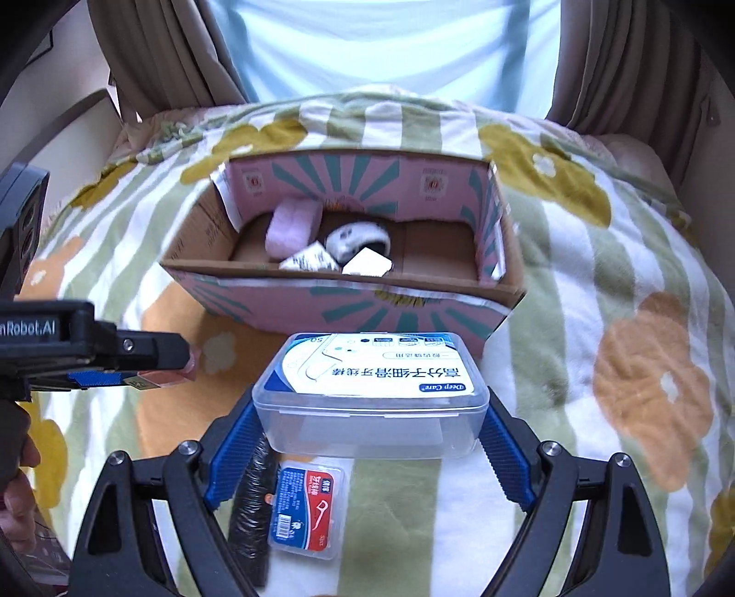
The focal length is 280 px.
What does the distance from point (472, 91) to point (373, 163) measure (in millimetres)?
762

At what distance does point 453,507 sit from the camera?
0.603 ft

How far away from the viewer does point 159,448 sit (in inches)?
7.89

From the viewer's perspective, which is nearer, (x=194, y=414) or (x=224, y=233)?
(x=194, y=414)

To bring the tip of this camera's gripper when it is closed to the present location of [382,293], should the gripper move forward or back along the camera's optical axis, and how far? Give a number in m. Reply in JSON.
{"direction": "forward", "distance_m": 0.065}

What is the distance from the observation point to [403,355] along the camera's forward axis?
11.6 centimetres

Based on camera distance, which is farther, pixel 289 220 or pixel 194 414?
pixel 289 220

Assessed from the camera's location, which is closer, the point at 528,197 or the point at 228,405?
the point at 228,405

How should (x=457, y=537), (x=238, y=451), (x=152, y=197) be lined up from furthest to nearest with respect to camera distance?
(x=152, y=197), (x=457, y=537), (x=238, y=451)

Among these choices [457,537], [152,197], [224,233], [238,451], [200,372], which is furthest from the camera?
[152,197]

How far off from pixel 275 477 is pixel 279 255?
0.233 meters

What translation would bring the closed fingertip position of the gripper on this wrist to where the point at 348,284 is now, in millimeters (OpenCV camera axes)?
(-15, -56, 61)

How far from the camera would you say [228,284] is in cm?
20.6

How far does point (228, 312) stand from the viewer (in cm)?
27.4

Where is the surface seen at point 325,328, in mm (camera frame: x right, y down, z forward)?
(-40, 14, 261)

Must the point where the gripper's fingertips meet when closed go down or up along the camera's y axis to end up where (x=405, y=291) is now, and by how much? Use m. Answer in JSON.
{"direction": "up", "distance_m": 0.051}

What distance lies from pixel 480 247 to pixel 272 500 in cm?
31.3

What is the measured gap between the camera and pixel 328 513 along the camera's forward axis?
0.170 meters

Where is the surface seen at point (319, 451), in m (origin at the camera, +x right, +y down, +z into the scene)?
(-0.019, 0.052, 0.098)

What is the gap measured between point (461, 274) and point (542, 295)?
0.329 ft

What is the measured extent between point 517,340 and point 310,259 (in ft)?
0.765

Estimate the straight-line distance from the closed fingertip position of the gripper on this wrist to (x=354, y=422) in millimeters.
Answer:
39

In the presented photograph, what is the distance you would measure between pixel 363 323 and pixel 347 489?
14.3 cm

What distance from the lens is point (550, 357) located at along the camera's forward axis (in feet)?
0.814

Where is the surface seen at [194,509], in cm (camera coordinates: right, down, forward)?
(-4.2, 4.7, 4.5)

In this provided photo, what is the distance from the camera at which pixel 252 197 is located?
333mm

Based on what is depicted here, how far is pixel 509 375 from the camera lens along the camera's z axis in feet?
0.798
